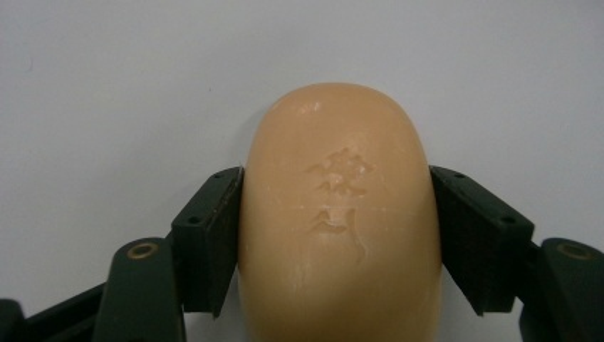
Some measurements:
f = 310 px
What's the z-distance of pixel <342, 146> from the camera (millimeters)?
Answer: It's roughly 79 mm from the lens.
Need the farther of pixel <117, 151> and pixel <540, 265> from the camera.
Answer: Pixel <117, 151> sits farther back.
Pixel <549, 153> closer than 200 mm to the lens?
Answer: Yes.
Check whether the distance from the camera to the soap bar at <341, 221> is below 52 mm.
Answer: No.
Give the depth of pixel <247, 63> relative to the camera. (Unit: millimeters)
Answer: Estimated at 133 mm.
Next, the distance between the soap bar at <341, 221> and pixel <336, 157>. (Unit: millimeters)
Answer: Around 16 mm.
